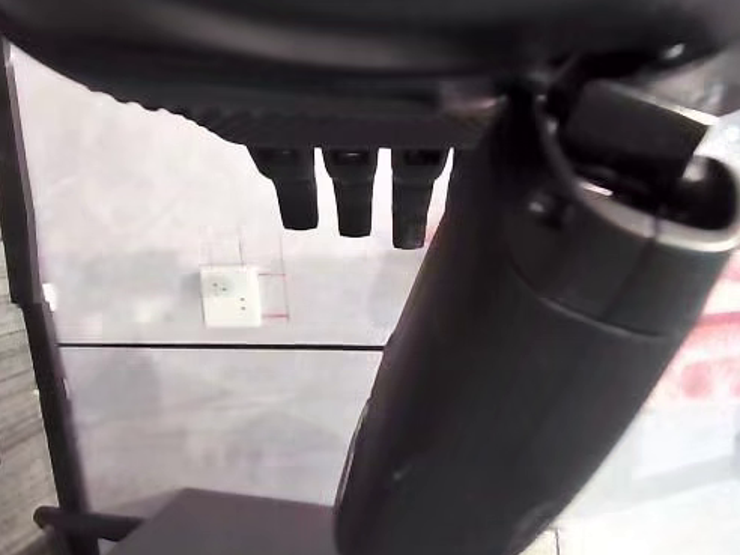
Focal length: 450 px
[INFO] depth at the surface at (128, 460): 79 cm.
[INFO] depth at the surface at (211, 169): 64 cm.
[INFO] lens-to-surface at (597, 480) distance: 53 cm.
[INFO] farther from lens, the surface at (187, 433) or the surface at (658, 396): The surface at (187, 433).
